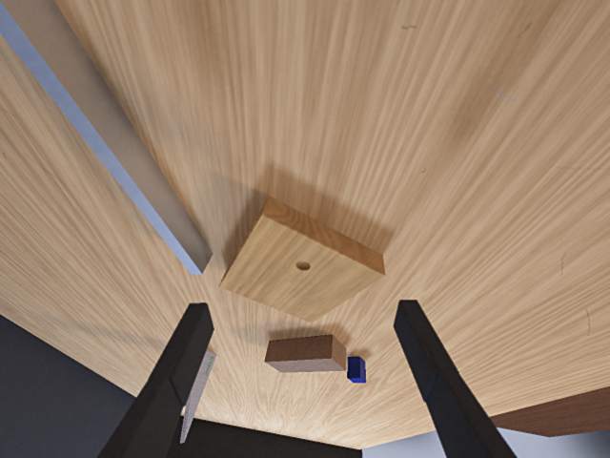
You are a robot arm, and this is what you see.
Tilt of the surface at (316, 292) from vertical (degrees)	90
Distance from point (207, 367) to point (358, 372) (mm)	236
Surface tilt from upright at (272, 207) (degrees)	0
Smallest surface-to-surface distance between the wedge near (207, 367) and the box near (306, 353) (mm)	127
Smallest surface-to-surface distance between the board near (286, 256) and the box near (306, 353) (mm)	65
